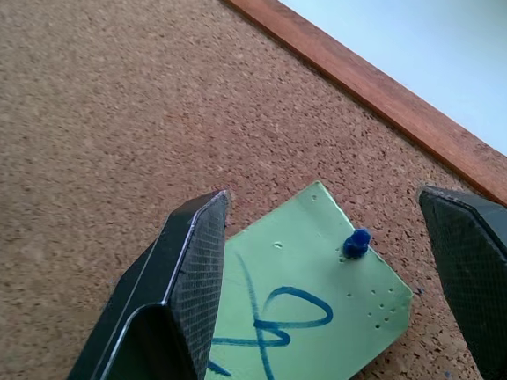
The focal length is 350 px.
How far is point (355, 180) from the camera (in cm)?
12.4
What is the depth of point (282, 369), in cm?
9.5
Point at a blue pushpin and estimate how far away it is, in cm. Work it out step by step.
Location: (356, 242)
Edge pixels: (344, 257), (369, 233)
Size in pixels = sqrt((369 - 344)^2 + (257 - 233)^2) = 35 px
Real size: about 1.1 cm
Distance = focal length * real size / size in pixels = 350 * 1.1 / 35 = 11.0 cm
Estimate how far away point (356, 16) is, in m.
0.168
